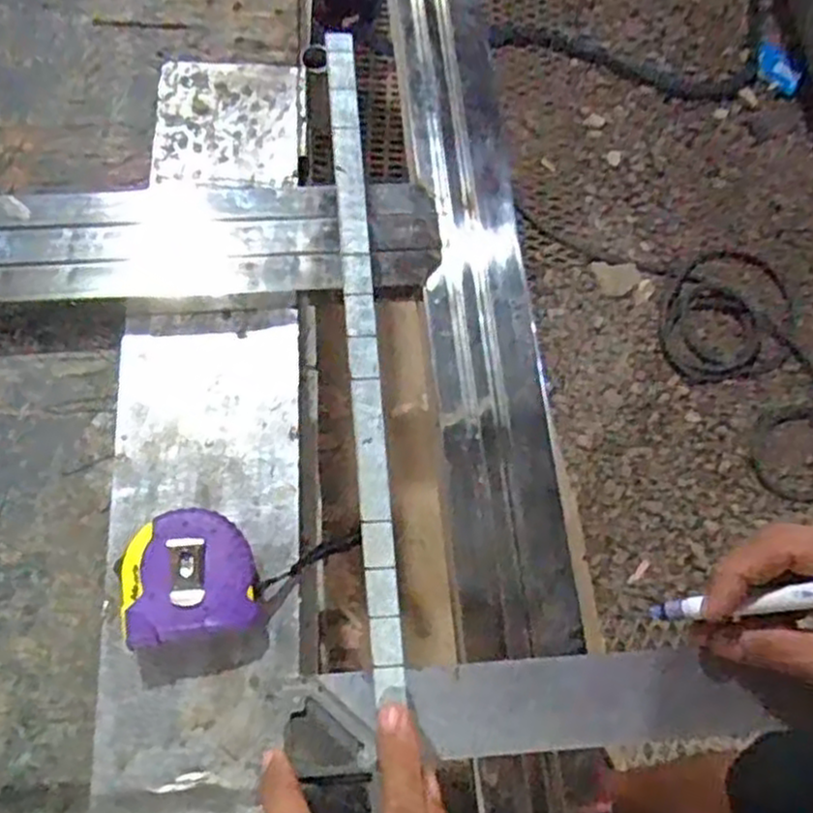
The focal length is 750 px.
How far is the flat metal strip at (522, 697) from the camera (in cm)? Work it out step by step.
Edges: (358, 718), (749, 688)
Physical size: about 19.3 cm
Size in pixels = sqrt((749 - 358)^2 + (718 - 688)^2) = 392 px
Depth = focal length * physical size / size in pixels = 750 * 19.3 / 392 = 36.9 cm
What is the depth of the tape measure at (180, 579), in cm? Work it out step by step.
Edges: (120, 587), (255, 562)
Physical size: about 7.7 cm
Size in pixels = sqrt((255 - 120)^2 + (587 - 562)^2) = 137 px
Depth = focal length * physical size / size in pixels = 750 * 7.7 / 137 = 42.2 cm
